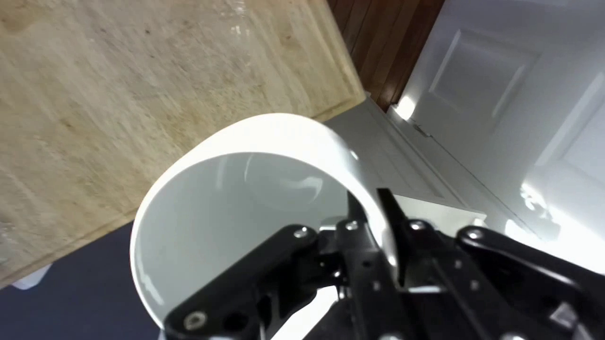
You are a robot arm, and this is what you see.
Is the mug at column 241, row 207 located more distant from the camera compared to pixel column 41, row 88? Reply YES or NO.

NO

